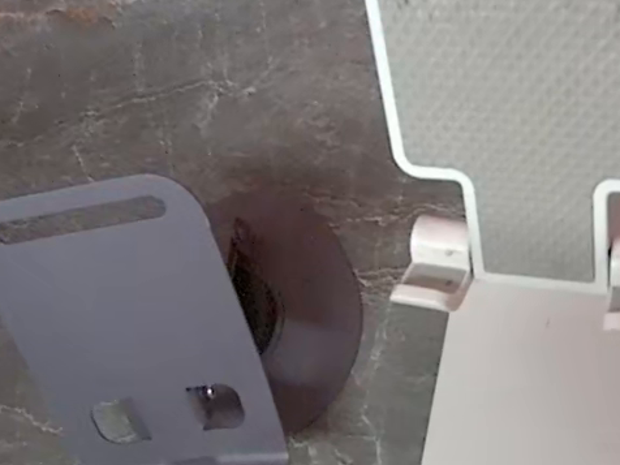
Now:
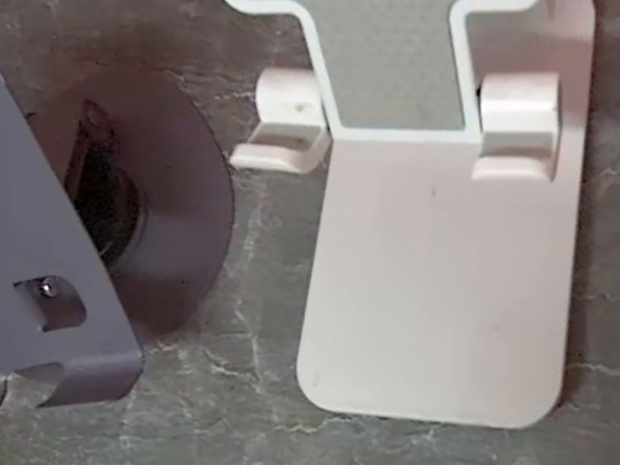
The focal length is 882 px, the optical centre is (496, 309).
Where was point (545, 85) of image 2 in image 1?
out of view
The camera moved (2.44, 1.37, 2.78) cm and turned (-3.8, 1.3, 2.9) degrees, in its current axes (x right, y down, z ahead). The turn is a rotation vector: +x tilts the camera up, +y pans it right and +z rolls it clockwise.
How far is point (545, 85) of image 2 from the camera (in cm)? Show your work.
Match in image 1: out of view, so can't triangulate
Depth ≈ 17.6 cm
